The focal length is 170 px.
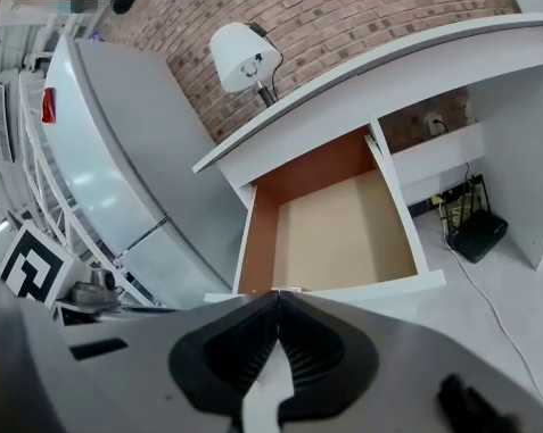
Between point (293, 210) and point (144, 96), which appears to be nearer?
point (293, 210)

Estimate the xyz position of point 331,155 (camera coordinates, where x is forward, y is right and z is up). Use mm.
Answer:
(337, 127, 129)

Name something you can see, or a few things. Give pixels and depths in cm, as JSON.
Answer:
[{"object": "lamp", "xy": [245, 53], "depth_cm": 35.8}]

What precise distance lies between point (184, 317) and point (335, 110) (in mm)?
311

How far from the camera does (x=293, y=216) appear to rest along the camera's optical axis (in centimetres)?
44.3

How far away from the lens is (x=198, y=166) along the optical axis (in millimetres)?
322

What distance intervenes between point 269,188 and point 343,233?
0.216 meters

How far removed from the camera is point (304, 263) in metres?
0.356

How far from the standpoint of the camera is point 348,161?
345mm

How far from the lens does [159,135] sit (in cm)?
54.8

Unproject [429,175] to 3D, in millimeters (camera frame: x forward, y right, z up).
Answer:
(549, 663, 163)

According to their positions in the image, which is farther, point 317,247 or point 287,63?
point 287,63

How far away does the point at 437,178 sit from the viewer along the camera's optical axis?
63.7cm

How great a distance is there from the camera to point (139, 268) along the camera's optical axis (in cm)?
63.7

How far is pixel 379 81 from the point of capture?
0.193 m

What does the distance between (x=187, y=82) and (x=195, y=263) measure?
95.4 centimetres

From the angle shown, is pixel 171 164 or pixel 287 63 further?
pixel 287 63

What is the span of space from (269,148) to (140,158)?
0.440 m
